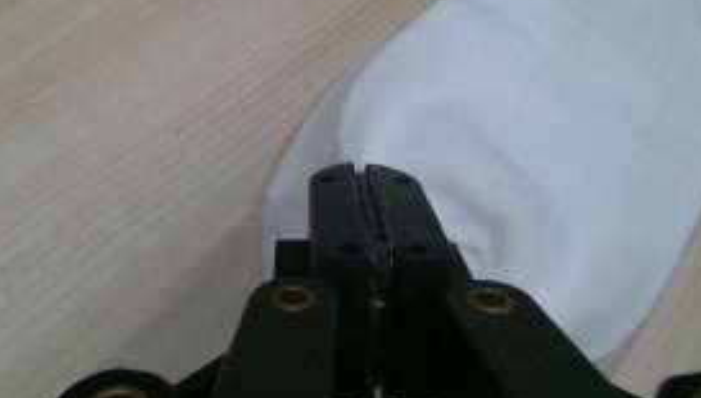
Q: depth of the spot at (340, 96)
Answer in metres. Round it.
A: 0.14 metres
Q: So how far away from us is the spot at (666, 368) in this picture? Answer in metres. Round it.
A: 0.13 metres
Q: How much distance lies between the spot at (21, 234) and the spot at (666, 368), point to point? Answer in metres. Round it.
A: 0.15 metres
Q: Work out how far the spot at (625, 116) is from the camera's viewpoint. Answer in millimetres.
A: 149 millimetres
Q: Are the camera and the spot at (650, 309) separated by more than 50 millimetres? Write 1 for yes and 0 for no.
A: 1
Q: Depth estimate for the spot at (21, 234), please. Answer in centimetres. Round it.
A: 11 centimetres
